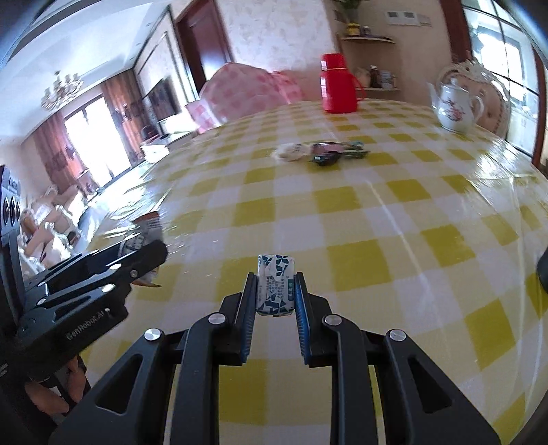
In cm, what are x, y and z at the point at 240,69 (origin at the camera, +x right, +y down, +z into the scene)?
(-23.4, -106.5, 111.6)

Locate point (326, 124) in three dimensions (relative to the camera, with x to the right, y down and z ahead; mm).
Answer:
(151, -308, 564)

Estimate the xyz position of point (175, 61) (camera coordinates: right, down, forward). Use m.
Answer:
(-1.363, -2.259, 1.957)

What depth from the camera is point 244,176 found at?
386mm

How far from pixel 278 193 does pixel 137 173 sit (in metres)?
4.605

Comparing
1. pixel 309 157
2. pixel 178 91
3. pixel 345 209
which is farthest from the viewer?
pixel 178 91

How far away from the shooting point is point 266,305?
10.5 centimetres

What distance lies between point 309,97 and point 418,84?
806 mm

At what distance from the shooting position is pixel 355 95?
615 mm

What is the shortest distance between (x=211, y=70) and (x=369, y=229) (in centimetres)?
257.5

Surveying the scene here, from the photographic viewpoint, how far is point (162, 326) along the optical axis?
0.577 ft

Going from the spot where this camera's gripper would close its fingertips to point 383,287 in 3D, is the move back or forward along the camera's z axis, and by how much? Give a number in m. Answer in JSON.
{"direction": "forward", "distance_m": 0.035}

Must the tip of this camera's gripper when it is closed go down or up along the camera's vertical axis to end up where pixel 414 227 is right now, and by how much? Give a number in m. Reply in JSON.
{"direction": "up", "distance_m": 0.036}

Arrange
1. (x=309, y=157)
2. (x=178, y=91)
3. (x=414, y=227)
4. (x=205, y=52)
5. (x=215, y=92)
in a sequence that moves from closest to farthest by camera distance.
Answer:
(x=414, y=227) < (x=309, y=157) < (x=215, y=92) < (x=205, y=52) < (x=178, y=91)

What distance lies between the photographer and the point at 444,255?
0.166m

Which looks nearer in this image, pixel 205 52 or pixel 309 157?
pixel 309 157

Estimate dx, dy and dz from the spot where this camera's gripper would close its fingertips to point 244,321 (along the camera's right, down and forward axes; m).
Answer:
(-0.014, 0.001, -0.052)

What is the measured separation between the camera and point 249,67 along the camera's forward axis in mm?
1140

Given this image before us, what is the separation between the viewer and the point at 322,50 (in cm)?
95.7

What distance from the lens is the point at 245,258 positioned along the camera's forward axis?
8.94 inches

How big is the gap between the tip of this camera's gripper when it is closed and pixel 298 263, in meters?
0.082

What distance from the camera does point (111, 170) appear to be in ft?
12.208

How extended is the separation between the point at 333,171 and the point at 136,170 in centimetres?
491.4

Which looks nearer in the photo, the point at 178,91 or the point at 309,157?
the point at 309,157

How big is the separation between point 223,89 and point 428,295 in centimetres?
144.1

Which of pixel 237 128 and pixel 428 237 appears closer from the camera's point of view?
pixel 428 237

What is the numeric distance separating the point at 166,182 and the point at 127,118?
5.061m
